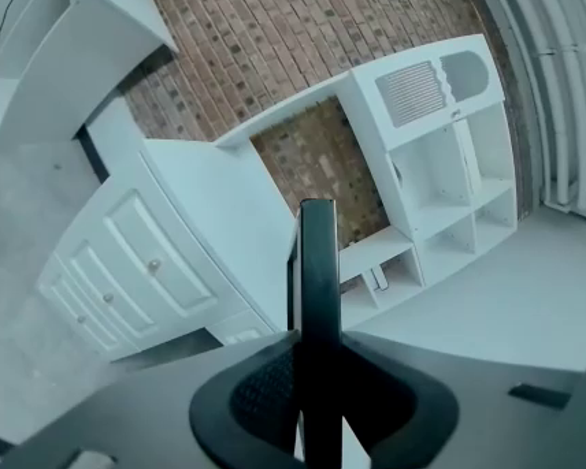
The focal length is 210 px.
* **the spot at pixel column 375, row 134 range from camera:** 25.7in.
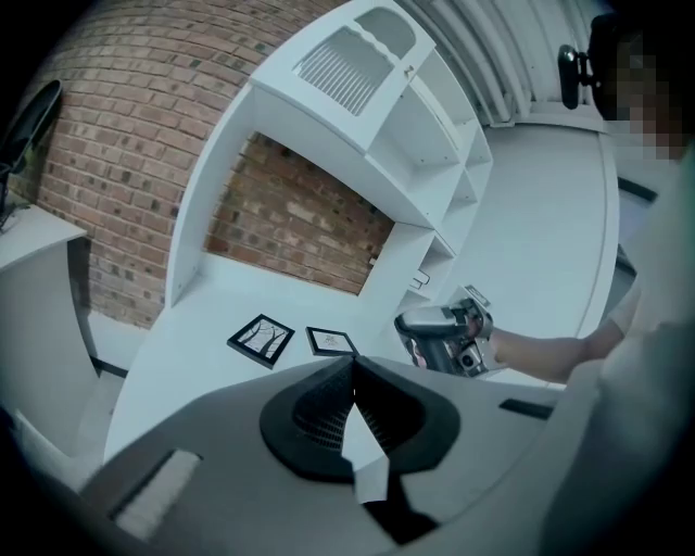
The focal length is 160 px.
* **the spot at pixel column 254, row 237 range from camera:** 22.8in.
